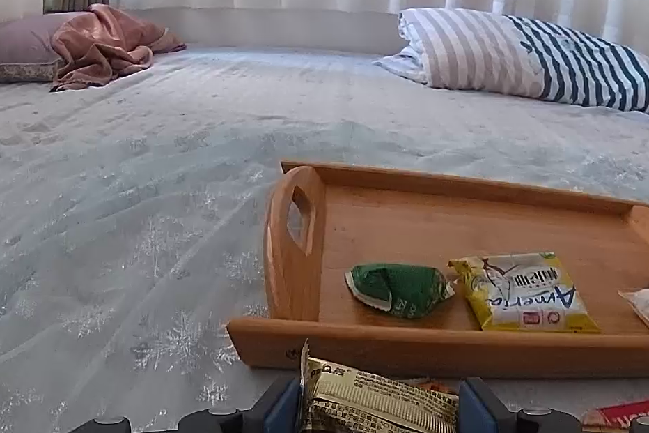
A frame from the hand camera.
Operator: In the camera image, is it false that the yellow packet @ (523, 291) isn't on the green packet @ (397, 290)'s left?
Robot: no
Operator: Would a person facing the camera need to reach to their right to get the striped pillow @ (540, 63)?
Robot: no
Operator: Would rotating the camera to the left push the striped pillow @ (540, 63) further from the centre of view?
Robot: yes
